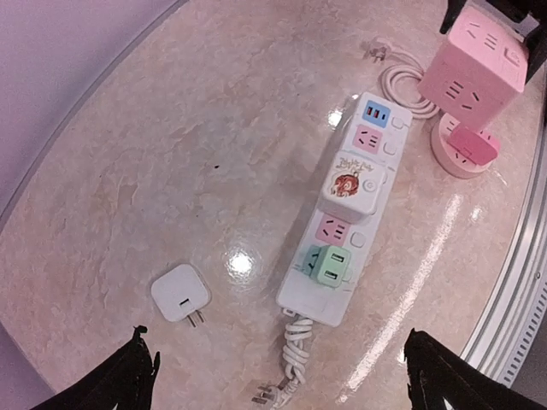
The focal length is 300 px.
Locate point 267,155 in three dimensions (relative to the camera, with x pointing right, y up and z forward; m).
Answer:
(-0.010, 0.066, 0.396)

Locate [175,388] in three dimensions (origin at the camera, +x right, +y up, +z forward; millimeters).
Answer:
(-127, -235, 326)

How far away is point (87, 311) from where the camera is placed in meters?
0.35

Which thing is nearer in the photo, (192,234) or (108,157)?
(192,234)

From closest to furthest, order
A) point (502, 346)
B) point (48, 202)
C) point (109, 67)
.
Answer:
1. point (502, 346)
2. point (48, 202)
3. point (109, 67)

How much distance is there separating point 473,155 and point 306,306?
11.54 inches

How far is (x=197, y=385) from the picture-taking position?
1.072ft

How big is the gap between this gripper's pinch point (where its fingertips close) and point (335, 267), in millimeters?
200

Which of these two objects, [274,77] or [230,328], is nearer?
[230,328]

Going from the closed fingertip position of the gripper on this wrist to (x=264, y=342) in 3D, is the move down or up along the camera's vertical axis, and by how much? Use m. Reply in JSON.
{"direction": "down", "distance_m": 0.114}

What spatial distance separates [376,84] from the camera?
0.42 meters

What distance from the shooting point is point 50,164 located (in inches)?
15.99

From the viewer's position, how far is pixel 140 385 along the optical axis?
0.273ft

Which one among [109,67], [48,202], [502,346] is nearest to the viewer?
[502,346]

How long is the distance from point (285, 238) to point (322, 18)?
0.39 metres

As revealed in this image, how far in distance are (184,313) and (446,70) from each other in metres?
0.35

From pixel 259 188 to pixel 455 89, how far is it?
26.6cm

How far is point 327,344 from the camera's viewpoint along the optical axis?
1.105 ft

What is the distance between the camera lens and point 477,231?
36.3 centimetres

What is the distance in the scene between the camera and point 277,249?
1.202ft

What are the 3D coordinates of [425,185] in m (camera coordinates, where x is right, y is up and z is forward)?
(0.207, 0.027, 0.381)

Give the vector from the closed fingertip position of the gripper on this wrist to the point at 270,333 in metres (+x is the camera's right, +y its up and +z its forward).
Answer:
(-0.006, -0.103, 0.248)

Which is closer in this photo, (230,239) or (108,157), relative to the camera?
(230,239)

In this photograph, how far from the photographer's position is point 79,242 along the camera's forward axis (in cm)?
37.4

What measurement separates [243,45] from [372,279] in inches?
15.88

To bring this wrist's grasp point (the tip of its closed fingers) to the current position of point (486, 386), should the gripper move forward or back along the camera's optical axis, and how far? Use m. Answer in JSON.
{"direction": "back", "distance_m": 0.042}

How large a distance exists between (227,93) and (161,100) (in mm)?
104
